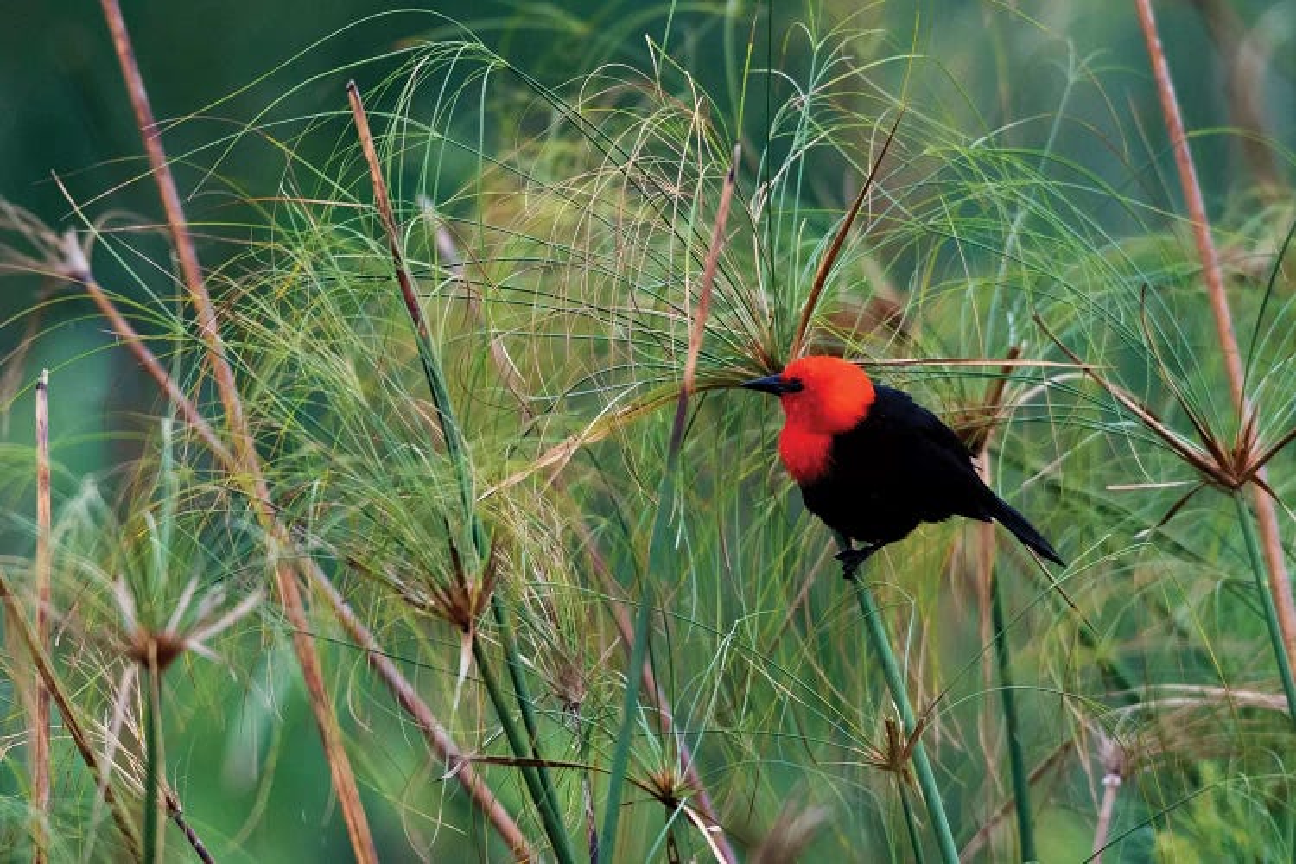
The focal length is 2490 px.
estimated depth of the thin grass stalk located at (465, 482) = 1.56 meters
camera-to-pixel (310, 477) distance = 1.70 meters
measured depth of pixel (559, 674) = 1.73 meters
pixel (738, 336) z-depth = 1.72 meters
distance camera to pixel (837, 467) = 1.82 meters
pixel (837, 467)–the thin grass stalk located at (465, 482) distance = 0.36 meters
